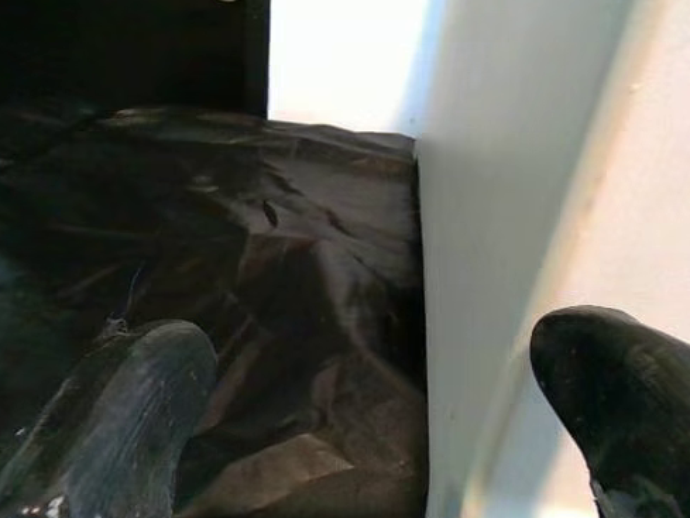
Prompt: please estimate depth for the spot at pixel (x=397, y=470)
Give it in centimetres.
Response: 22.8cm

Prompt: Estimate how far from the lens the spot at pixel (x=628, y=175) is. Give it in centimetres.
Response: 10.0cm

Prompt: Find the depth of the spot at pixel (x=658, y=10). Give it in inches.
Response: 3.6in

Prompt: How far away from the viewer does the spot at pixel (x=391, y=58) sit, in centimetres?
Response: 67.9cm

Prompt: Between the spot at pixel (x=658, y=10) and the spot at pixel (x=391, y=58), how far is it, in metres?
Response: 0.620m

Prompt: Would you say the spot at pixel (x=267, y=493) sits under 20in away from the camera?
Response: yep

